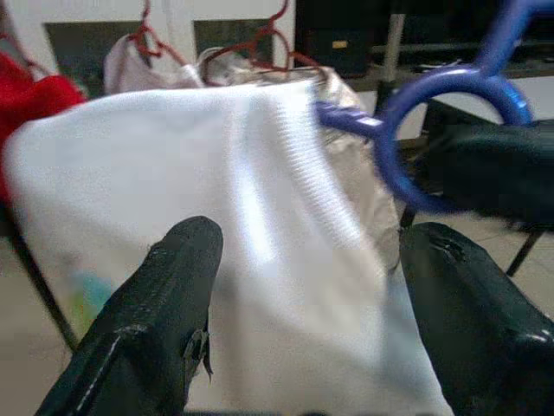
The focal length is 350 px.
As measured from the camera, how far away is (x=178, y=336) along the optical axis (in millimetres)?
67

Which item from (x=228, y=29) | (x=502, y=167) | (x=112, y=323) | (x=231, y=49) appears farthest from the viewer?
(x=228, y=29)

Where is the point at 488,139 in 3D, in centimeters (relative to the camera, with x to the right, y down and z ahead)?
(4.9, -1.6, 8.3)

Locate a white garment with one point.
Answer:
[235,225]

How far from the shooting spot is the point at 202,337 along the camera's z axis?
0.261 feet

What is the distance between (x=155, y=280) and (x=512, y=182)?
82 mm

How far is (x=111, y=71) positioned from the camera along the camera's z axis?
24.31 inches

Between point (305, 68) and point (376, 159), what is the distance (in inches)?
20.01

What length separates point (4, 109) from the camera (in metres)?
0.47

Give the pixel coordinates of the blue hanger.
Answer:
(450, 104)

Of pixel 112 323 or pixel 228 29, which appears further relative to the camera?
pixel 228 29

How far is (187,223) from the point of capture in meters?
0.10

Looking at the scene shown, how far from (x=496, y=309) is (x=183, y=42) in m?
0.99

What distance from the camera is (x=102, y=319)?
0.06m

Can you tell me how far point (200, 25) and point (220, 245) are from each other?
0.94m

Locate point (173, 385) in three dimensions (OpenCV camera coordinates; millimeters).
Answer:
(-21, 34, 68)

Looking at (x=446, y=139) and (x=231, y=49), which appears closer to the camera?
(x=446, y=139)

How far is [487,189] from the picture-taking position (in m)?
0.09

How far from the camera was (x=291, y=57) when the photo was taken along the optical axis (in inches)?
22.01

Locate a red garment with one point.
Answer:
(35, 104)
